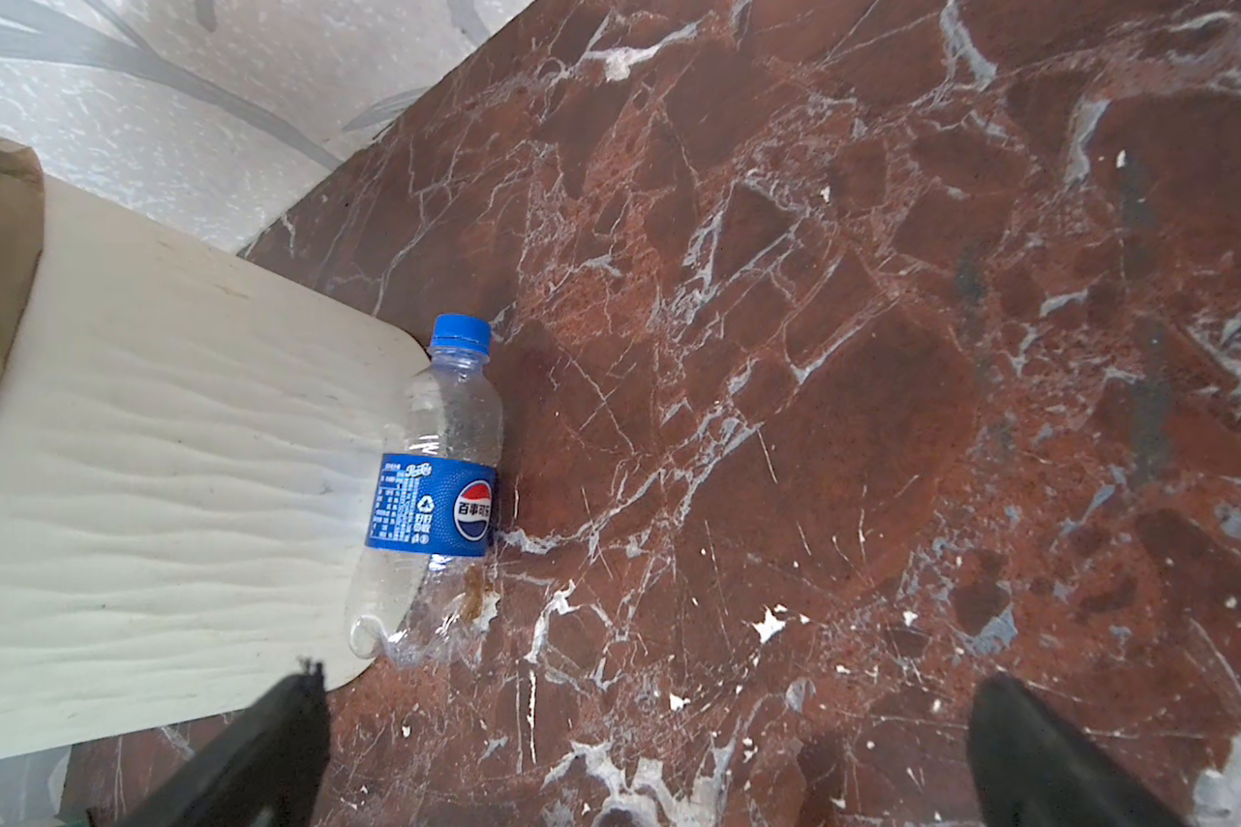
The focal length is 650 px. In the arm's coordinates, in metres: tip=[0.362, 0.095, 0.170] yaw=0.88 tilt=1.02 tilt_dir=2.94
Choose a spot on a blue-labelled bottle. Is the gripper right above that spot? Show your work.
Blue-labelled bottle: at (438, 491)
Where the gripper would land: (929, 658)
Offset right in the image ≈ -0.196 m
Offset up in the image ≈ 0.063 m
Image right, in the arm's axes = (cos(yaw), sin(yaw)) = (cos(0.88), sin(0.88)) = (0.637, 0.771)
Image up, in the arm's axes = (-sin(yaw), cos(yaw)) = (-0.771, 0.637)
Move = offset right * image right + offset up * image up = -0.196 * (0.637, 0.771) + 0.063 * (-0.771, 0.637) = (-0.173, -0.111) m
New position = tip + move = (0.362, 0.095) + (-0.173, -0.111) = (0.189, -0.016) m
Length of the move = sqrt((-0.173)^2 + (-0.111)^2) = 0.206 m
Lined up (within 0.02 m)? 0.206 >= 0.02, so no
